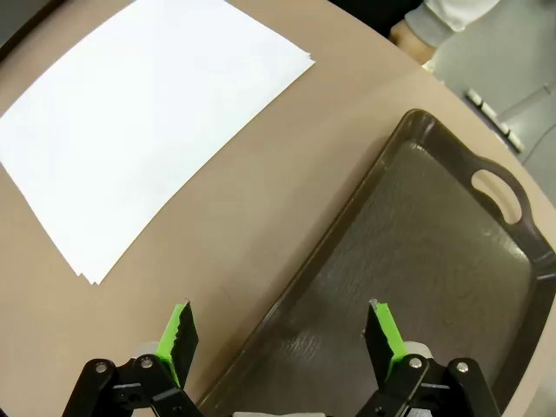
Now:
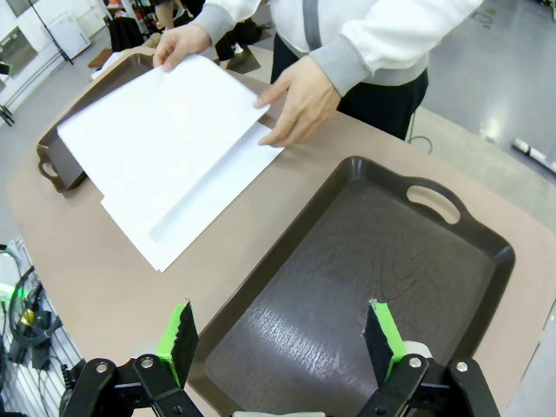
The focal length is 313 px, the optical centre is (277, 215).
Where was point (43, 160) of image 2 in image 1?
out of view
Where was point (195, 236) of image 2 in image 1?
[148, 218]
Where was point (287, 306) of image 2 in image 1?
[322, 345]
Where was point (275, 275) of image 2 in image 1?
[303, 297]
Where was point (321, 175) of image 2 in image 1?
[363, 125]
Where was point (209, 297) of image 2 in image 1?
hidden
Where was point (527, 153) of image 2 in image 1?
[480, 107]
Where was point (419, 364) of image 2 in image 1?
on the gripper
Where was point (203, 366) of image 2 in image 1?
out of view
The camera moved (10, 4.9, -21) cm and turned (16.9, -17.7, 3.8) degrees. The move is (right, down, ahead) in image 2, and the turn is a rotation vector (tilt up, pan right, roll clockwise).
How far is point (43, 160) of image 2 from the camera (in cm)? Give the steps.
Match in image 1: out of view, so can't triangulate
Depth ~ 61.6 cm
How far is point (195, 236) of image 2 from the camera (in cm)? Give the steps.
Match in image 1: (148, 218)
Lens distortion: too large to triangulate
Depth ~ 46.4 cm
